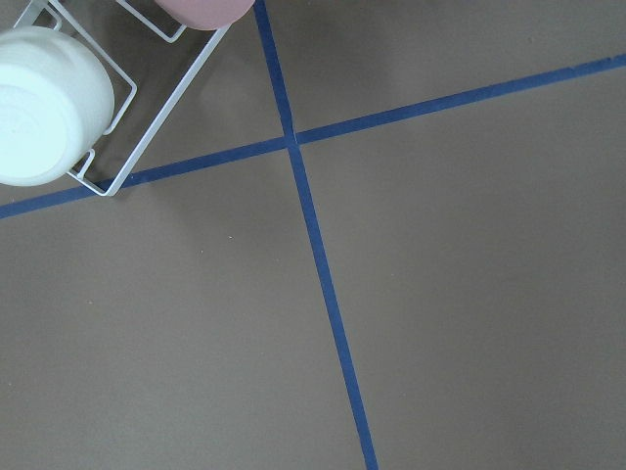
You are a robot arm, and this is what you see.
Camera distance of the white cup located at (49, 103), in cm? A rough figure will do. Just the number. 22
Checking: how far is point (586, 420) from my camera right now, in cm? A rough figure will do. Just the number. 39
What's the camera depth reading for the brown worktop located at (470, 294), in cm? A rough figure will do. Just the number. 38
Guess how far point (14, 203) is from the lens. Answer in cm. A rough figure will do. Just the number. 37
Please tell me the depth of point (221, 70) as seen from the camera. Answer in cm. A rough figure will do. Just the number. 36
